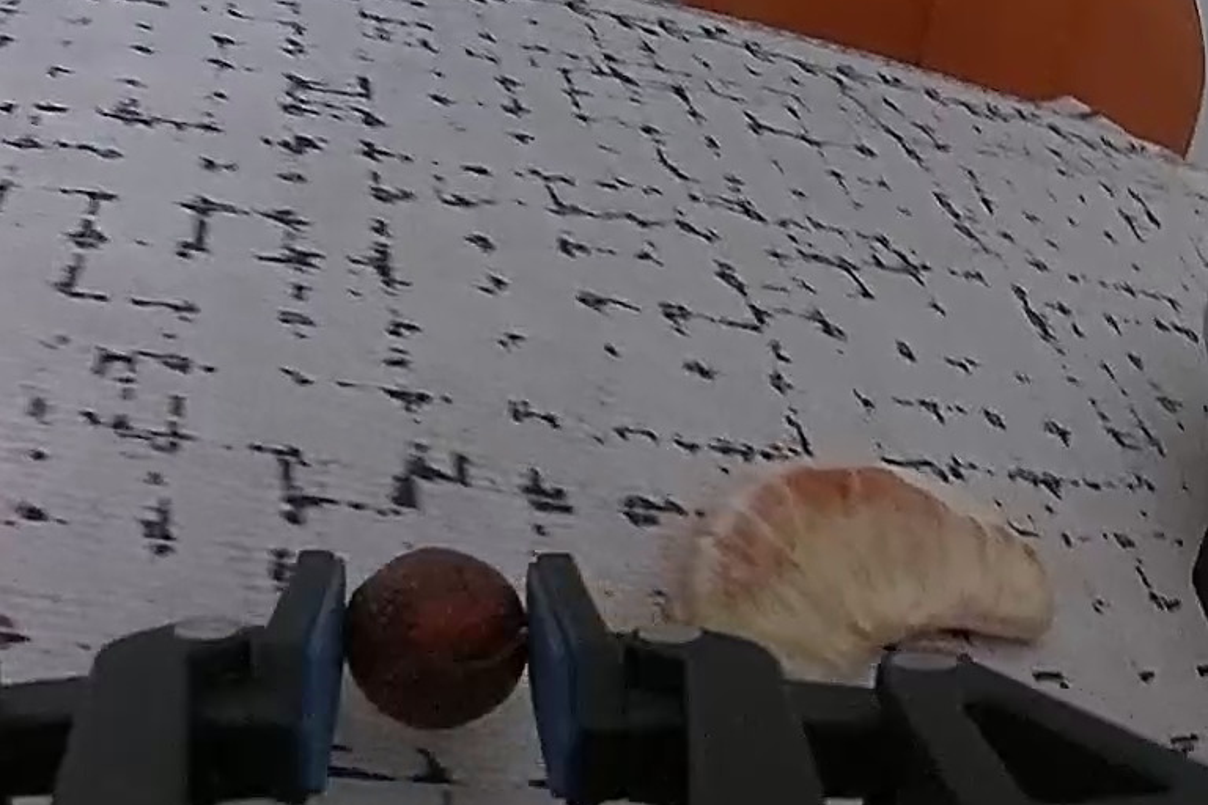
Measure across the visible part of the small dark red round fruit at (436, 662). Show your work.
Physical span ≈ 2.2 cm
Edges: (436, 547), (436, 730)
Apparent span = 730 − 547 = 183 px
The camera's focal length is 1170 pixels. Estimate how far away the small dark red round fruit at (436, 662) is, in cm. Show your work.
Depth = focal length × physical span / apparent span = 1170 × 2.2 / 183 = 14.1 cm
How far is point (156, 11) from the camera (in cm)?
34.6
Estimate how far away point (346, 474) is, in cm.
20.0
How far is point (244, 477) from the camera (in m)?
0.193
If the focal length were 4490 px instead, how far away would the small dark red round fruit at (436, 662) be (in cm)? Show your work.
Depth = focal length × physical span / apparent span = 4490 × 2.2 / 183 = 54.0 cm
